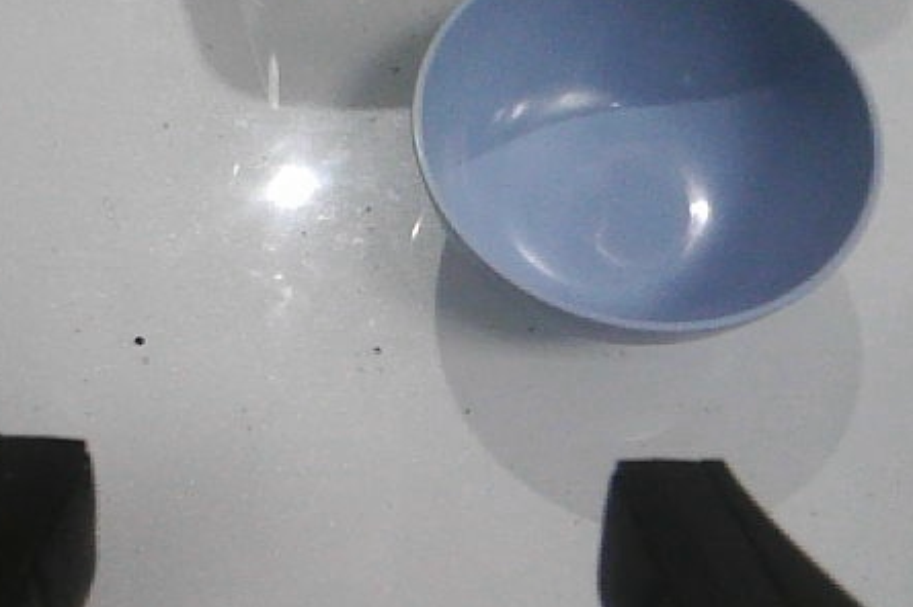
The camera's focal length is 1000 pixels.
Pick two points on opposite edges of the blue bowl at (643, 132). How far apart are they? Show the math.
Physical size ≈ 13.3 cm
Edge pixels: (431, 45), (861, 229)
Apparent size = √((861 − 431)² + (229 − 45)²) = 468 px
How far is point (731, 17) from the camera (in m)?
0.33
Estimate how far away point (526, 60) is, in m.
0.34
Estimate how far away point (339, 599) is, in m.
0.29
